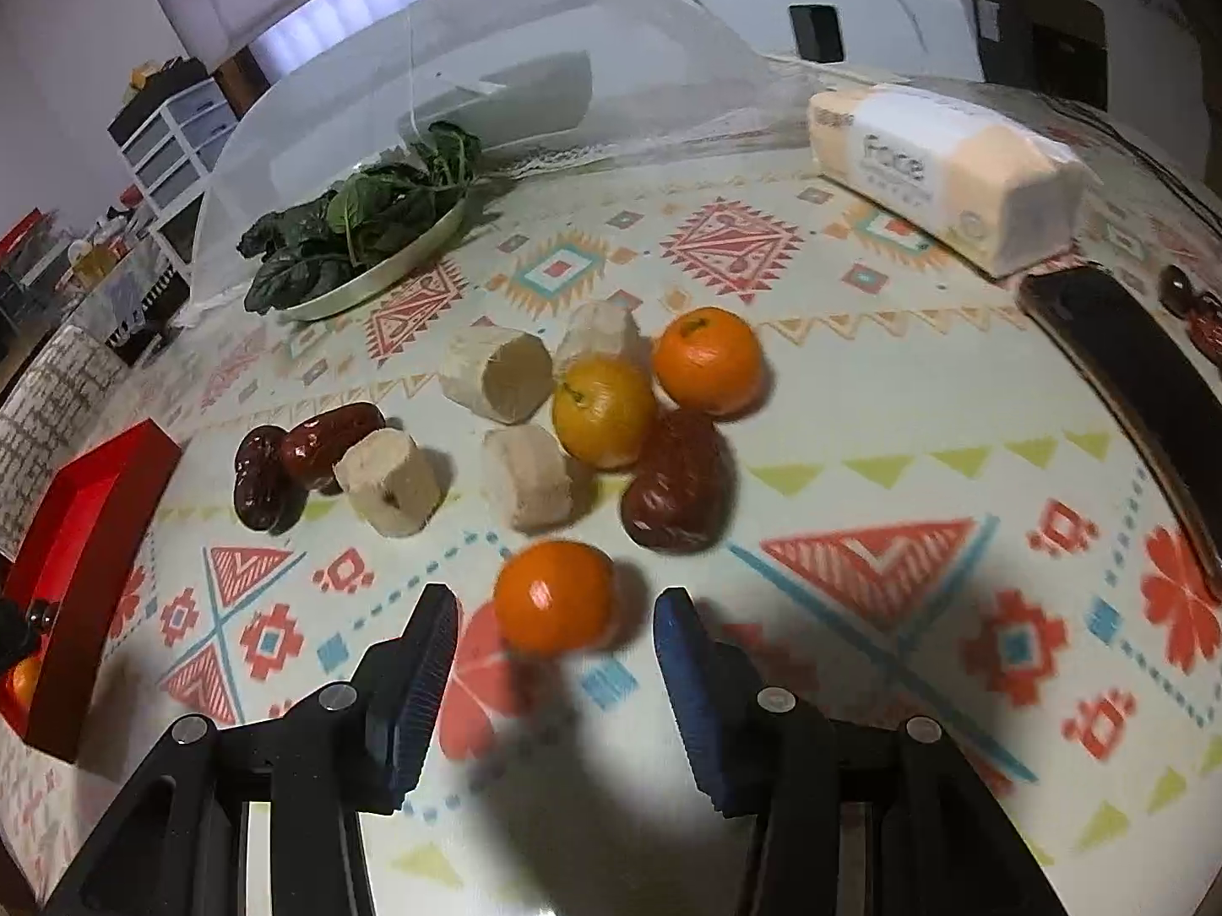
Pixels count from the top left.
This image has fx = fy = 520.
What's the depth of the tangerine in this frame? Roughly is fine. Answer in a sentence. Seen from the camera, the tangerine lies at a depth of 4 inches.
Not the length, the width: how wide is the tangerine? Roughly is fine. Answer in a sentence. The physical width of the tangerine comes out to 1 inch.
